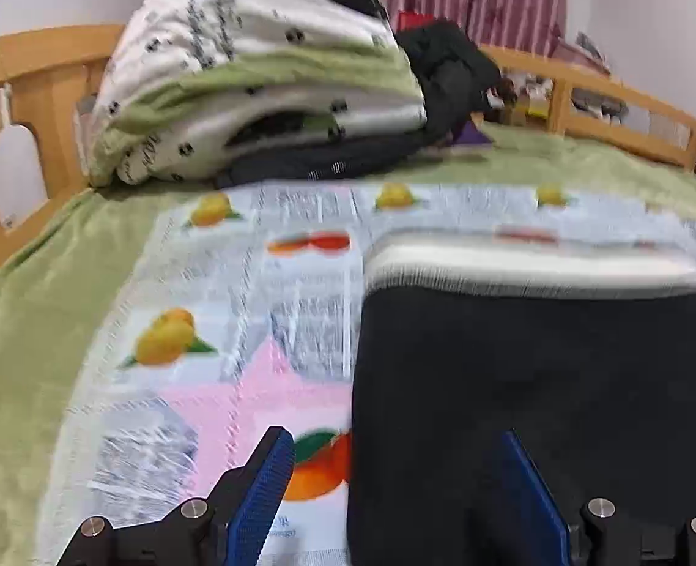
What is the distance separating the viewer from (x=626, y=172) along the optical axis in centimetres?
77.3

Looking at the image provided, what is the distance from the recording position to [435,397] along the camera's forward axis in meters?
0.175

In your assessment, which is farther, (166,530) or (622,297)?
(622,297)

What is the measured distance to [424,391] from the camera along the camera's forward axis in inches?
7.02

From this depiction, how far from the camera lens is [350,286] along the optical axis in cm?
32.7

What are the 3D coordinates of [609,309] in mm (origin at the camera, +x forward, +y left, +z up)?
(208, -174, -13)

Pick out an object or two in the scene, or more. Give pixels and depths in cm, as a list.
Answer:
- fruit-print sheet (233, 291): 32.8 cm
- black pants (575, 389): 16.8 cm

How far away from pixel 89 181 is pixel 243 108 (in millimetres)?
383

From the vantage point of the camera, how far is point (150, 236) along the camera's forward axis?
442 millimetres

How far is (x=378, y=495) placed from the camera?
0.143 meters

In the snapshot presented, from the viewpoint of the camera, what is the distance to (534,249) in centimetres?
23.5

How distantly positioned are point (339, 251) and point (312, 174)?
0.219 meters

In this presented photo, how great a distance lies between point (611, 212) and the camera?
1.613ft

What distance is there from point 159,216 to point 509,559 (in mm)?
532

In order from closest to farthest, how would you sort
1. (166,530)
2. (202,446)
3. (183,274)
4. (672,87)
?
(166,530) < (202,446) < (183,274) < (672,87)

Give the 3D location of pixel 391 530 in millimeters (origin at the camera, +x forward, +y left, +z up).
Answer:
(128, -15, -99)

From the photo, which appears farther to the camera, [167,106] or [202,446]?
[167,106]

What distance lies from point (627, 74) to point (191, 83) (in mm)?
2264
